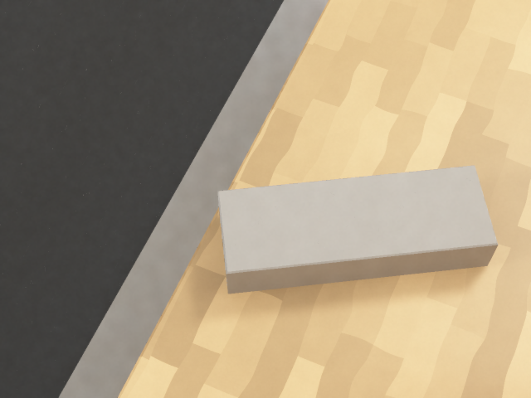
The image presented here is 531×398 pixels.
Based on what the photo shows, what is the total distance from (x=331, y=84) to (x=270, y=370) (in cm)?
22.3

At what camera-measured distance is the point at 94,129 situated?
1137 mm

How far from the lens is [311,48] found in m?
0.642

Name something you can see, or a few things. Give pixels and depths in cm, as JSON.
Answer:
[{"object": "block", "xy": [354, 229], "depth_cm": 52.7}]

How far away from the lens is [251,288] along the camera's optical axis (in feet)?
1.750

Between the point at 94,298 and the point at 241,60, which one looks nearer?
the point at 94,298

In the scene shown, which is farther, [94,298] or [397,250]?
[94,298]

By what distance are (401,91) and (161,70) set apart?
0.725 metres

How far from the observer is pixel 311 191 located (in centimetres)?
54.1

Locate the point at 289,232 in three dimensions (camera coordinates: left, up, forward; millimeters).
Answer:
(-15, -21, 526)

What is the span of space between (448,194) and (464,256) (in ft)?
0.133

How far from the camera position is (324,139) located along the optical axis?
59.9 centimetres

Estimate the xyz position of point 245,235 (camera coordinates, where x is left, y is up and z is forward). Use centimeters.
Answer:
(1.3, -2.2, 52.5)

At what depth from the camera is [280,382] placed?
508 mm

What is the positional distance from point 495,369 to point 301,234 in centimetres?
14.2

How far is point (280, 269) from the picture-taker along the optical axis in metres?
0.515

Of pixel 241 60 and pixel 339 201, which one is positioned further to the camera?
pixel 241 60

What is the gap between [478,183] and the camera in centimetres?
54.4
